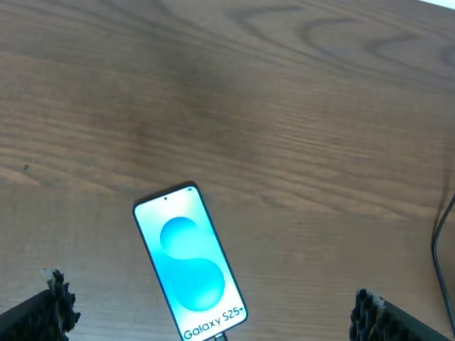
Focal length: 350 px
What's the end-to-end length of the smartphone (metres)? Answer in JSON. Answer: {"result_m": 0.163}
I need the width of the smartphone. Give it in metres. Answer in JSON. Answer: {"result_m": 0.073}
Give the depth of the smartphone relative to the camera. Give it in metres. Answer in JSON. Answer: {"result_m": 0.365}
